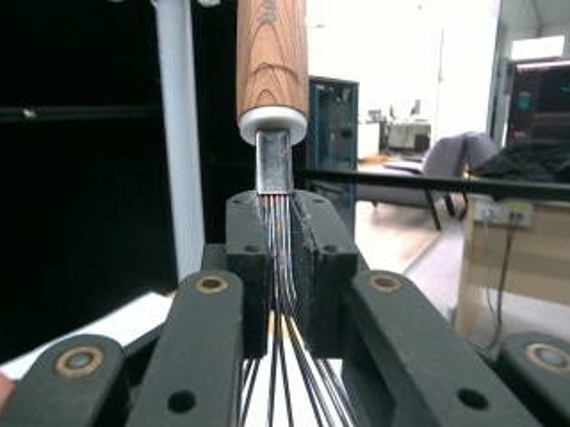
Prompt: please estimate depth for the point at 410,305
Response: About 7cm.

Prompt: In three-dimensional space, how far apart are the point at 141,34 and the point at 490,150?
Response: The distance is about 291cm.

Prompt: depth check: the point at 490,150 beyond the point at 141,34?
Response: Yep.

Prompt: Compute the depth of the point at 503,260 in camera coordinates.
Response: About 146cm.

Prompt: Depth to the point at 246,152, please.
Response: Roughly 150cm from the viewpoint.

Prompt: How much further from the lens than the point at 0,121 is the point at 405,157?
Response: 353cm more distance.

